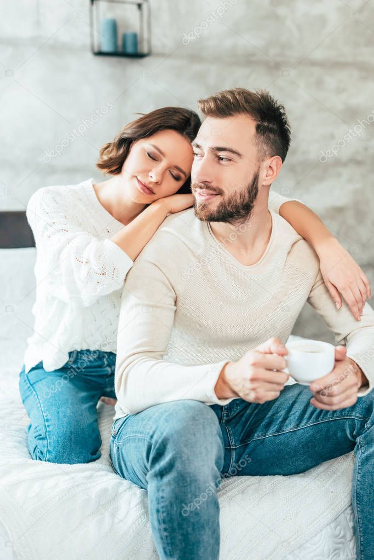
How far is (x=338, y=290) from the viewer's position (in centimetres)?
141

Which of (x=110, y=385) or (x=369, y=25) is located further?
(x=369, y=25)

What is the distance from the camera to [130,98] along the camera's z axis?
2.57 m

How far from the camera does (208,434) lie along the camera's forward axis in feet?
3.39

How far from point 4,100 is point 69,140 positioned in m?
0.32

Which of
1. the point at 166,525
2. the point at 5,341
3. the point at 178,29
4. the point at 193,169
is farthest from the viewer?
the point at 178,29

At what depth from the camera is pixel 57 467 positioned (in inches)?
48.5

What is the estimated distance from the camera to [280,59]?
2.80m

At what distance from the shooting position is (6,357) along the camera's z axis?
193cm

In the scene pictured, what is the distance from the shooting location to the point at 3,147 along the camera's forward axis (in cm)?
242

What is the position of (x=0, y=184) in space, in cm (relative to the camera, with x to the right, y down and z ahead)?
(-83, -43, 245)

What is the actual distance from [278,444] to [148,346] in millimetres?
371

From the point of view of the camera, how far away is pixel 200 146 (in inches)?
56.6

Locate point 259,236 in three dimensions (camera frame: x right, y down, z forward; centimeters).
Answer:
(20, -12, 149)

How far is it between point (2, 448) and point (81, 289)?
1.40 ft

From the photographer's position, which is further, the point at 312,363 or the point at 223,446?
the point at 223,446

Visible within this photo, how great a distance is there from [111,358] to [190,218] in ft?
1.55

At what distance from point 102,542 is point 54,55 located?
6.74 ft

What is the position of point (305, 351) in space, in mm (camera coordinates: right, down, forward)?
(229, 139, 1060)

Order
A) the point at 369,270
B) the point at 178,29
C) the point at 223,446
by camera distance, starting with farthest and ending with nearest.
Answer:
the point at 369,270 > the point at 178,29 > the point at 223,446

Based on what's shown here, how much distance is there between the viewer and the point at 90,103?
2.50m

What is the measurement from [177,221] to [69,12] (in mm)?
1470

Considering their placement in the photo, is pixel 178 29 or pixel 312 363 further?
pixel 178 29
